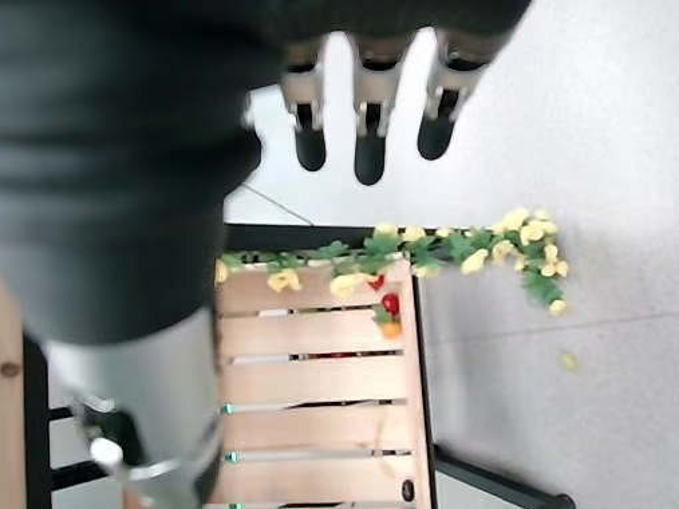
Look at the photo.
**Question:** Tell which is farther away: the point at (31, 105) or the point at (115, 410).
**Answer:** The point at (115, 410).

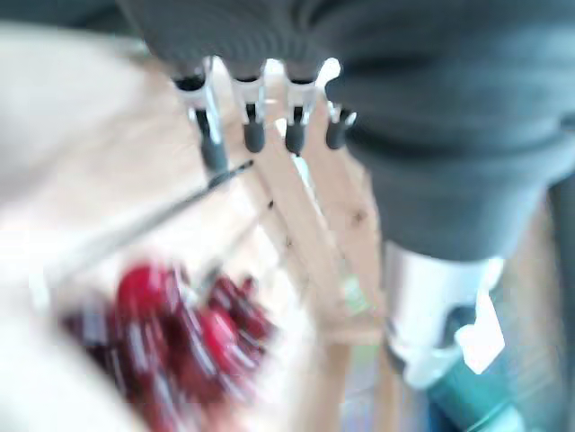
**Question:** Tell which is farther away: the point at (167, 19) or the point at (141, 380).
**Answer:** The point at (141, 380).

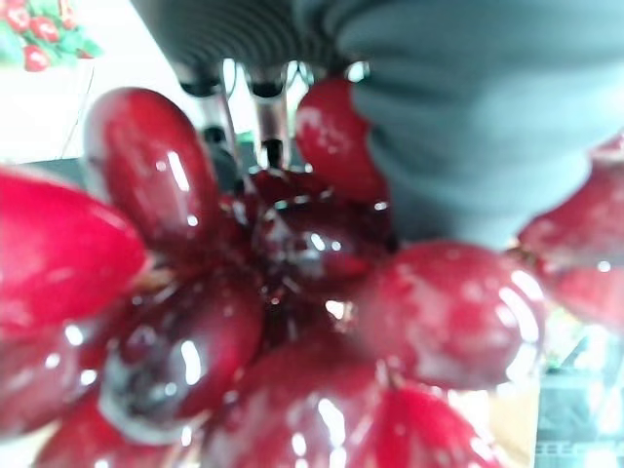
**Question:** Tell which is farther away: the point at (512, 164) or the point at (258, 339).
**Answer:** The point at (258, 339).

